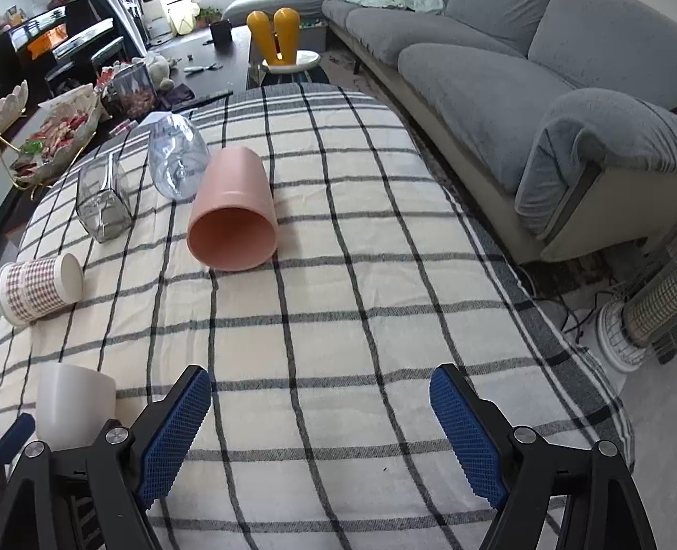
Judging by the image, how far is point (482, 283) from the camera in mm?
250

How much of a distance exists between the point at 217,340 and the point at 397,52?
115.1cm

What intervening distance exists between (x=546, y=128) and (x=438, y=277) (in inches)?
14.27

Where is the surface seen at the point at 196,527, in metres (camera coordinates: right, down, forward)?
(-0.093, 0.170, 0.153)

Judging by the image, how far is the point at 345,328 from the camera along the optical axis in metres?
0.240

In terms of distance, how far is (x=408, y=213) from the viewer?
30.3cm

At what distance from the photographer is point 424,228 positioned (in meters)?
0.291

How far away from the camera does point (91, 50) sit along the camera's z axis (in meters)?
1.533

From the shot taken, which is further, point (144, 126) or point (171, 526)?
point (144, 126)

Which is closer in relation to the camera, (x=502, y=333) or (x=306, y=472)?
(x=306, y=472)

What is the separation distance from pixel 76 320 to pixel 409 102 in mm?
1140

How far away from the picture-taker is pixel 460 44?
0.954m

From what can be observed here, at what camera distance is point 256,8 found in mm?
1702

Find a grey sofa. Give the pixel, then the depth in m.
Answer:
[551,58], 0.813 m

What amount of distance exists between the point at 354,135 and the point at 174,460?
38.6 centimetres

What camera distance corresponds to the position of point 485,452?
0.070 m

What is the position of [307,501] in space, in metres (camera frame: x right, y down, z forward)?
(-0.017, 0.139, 0.164)

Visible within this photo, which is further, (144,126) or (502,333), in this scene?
(144,126)
